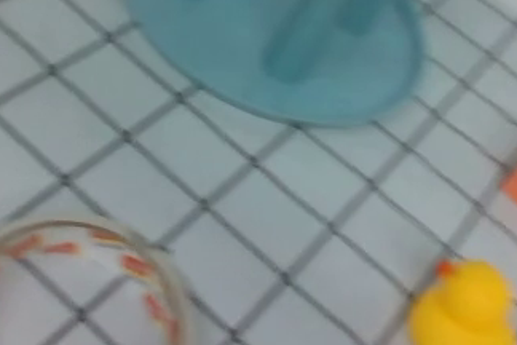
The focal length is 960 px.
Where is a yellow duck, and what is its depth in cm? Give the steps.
Pixel: (466, 323)
Opposite edges: (407, 338), (513, 321)
Apparent size = √((513 - 407)² + (338 - 321)²) = 107 px
Real size ≈ 4.5 cm
Distance from the camera = focal length × real size / apparent size = 960 × 4.5 / 107 = 40.4 cm
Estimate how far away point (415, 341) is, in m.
0.409
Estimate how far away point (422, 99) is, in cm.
52.4
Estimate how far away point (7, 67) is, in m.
0.430
